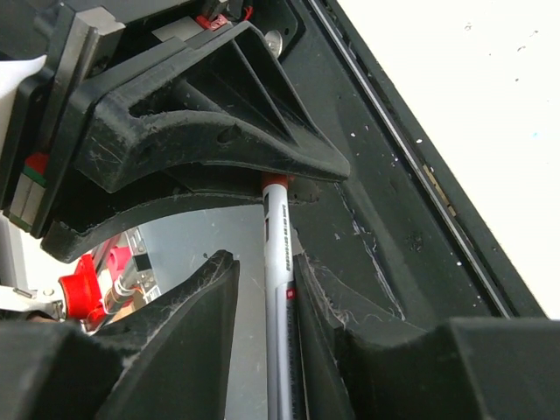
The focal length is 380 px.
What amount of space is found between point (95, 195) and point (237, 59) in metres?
0.07

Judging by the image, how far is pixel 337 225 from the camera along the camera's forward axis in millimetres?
340

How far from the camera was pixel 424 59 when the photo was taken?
0.871 ft

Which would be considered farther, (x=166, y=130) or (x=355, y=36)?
(x=355, y=36)

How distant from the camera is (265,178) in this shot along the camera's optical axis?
15.9 centimetres

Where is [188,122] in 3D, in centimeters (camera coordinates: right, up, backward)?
(-2.3, 2.2, -9.7)

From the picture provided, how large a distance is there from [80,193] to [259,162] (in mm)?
60

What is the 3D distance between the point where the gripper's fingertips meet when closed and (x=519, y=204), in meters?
0.17

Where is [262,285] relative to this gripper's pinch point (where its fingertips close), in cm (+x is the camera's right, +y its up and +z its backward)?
(-1.3, -6.9, -28.6)

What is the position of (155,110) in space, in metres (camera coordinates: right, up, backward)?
(-0.034, 0.027, -0.101)

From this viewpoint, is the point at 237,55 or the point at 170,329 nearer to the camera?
the point at 170,329

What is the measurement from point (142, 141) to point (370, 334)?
0.206ft

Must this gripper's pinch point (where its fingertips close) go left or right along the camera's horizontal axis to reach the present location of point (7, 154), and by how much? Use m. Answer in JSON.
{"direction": "left", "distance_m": 0.062}

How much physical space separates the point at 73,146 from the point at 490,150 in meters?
0.24

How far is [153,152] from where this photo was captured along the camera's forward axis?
0.309 feet

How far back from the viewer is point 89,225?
111 millimetres

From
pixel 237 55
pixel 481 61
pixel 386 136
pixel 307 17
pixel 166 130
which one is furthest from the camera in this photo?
pixel 307 17

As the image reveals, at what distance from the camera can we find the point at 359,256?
325 millimetres

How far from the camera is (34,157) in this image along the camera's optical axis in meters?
0.10

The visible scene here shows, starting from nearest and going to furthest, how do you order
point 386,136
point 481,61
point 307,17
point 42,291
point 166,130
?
point 166,130
point 481,61
point 386,136
point 307,17
point 42,291

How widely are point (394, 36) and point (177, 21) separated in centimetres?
20.4

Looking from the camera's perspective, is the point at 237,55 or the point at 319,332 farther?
the point at 237,55

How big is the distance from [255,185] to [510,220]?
172 millimetres

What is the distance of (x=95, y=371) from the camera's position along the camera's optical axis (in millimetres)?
37

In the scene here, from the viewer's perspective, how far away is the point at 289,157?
145 millimetres

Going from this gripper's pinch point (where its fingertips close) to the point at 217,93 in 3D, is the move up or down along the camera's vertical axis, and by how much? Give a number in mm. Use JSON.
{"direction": "up", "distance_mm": 62}

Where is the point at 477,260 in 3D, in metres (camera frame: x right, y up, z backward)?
(0.132, -0.034, -0.255)
